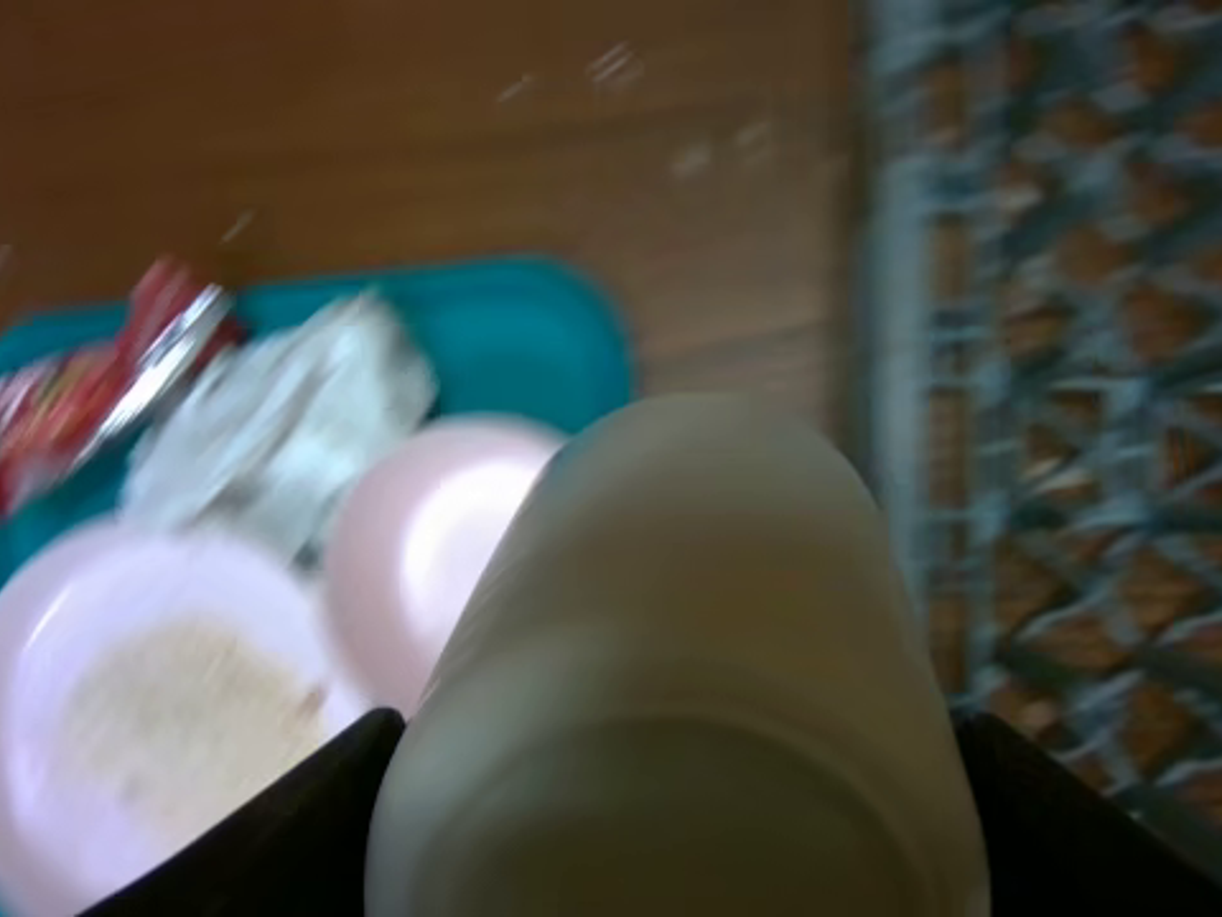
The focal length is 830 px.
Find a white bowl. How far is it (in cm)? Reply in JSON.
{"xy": [426, 510], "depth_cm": 33.7}
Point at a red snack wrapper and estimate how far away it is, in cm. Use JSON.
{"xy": [42, 419], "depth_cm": 34.9}
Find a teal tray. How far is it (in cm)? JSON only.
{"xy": [518, 332], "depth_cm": 35.4}
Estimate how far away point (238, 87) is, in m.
0.375
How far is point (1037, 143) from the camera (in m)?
0.336
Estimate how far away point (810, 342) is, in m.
0.346
